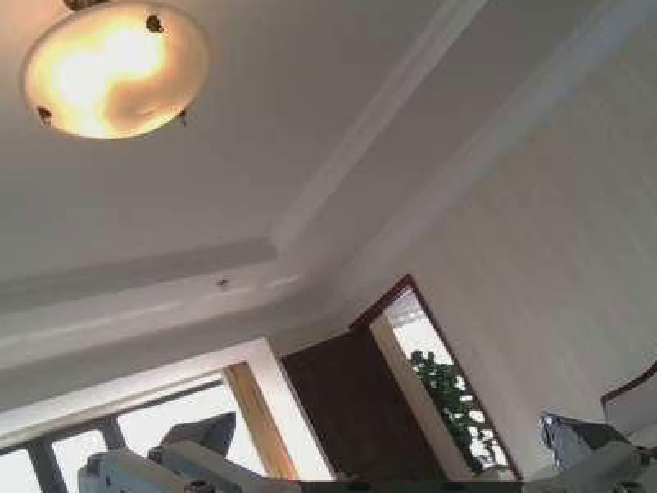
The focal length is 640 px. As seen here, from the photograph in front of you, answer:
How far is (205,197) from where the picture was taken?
3612 millimetres

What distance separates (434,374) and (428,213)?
137.1cm

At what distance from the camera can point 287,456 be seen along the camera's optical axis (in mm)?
5191

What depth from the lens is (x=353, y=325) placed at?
554.3 cm

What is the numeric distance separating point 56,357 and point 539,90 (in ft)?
11.788

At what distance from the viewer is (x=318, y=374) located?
519.5cm

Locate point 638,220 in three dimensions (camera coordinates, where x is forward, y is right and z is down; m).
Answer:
(3.555, 1.753, -0.149)

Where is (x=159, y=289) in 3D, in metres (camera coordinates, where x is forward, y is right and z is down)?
(4.059, -1.049, 0.269)

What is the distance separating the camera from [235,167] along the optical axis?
11.394ft

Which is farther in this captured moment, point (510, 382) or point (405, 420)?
point (405, 420)

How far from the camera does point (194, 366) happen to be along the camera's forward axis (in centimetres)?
497.5

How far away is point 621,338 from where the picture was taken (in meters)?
3.713

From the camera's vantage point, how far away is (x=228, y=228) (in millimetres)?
4072

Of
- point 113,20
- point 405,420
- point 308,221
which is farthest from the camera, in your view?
point 405,420

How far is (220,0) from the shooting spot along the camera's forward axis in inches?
95.09

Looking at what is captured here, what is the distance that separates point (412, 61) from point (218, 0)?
1.245 meters

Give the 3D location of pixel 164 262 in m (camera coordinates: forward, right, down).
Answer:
(4.037, -1.011, 0.105)

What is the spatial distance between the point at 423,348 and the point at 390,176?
1645 millimetres

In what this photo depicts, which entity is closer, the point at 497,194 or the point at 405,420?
the point at 497,194

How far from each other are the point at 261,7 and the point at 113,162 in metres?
0.983

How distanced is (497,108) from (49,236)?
8.815ft

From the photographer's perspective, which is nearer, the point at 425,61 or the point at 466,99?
the point at 425,61

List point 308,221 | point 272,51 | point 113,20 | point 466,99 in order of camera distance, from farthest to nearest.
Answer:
point 308,221 → point 466,99 → point 272,51 → point 113,20
